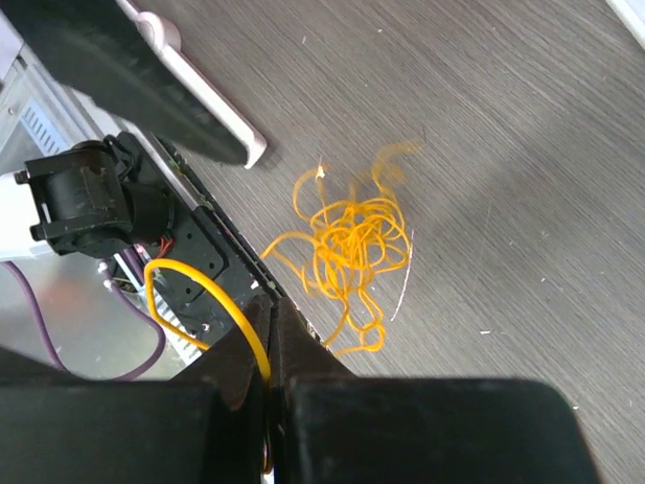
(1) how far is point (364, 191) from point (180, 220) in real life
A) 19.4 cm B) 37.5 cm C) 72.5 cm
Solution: A) 19.4 cm
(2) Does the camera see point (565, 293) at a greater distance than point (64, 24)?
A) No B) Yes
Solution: B) Yes
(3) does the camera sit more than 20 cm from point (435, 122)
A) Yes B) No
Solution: A) Yes
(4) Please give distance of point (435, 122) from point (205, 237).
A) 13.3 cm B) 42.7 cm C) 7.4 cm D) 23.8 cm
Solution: D) 23.8 cm
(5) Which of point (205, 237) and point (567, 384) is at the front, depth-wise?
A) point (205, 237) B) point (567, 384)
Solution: B) point (567, 384)
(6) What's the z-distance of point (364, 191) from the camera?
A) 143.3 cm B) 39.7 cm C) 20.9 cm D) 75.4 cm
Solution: B) 39.7 cm
